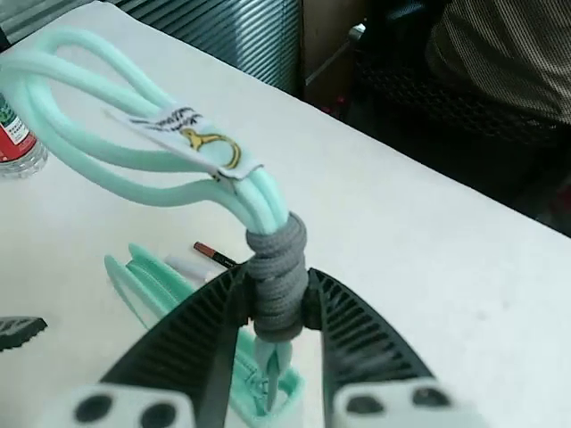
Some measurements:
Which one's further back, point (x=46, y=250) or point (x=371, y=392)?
Point (x=46, y=250).
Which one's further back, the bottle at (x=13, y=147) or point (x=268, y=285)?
The bottle at (x=13, y=147).
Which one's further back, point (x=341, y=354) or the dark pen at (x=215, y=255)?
The dark pen at (x=215, y=255).
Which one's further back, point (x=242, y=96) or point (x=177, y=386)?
Point (x=242, y=96).
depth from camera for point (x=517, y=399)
38.4 cm.
